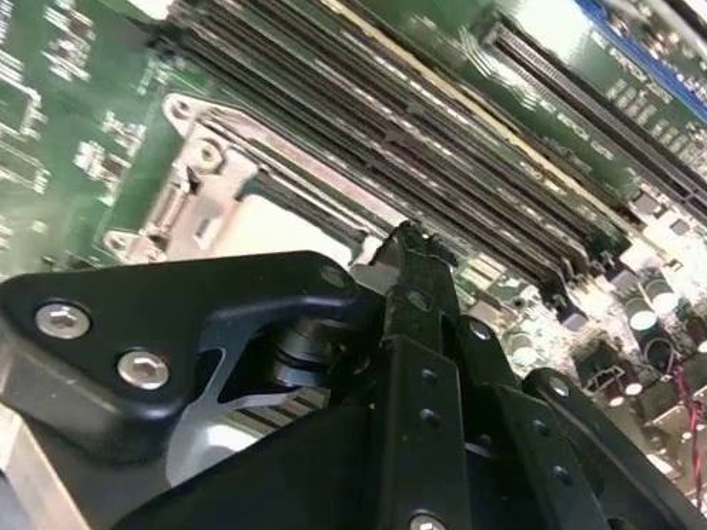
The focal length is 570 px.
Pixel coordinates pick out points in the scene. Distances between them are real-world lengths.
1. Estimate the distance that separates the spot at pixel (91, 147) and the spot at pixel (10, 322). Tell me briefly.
About 0.124 m apart.
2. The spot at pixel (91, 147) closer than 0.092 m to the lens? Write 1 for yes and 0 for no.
0
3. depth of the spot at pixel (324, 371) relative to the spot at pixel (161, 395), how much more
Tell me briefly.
Roughly 0.041 m farther from the camera.
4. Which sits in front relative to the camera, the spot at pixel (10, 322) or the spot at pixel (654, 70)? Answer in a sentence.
The spot at pixel (10, 322) is closest.
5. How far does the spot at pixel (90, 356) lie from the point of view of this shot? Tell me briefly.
Maybe 0.069 m.
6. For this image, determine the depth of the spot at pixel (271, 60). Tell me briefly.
About 0.156 m.
